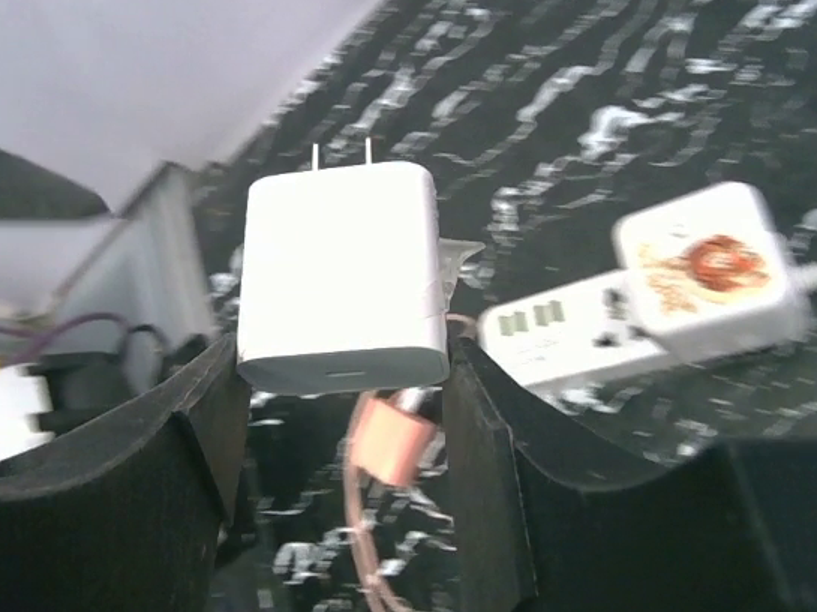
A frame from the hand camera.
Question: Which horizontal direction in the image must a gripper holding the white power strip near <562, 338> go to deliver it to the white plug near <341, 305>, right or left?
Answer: left

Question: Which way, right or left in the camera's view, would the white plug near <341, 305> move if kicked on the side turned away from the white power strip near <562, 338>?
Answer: right

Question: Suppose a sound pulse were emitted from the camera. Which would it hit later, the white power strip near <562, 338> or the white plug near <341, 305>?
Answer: the white power strip

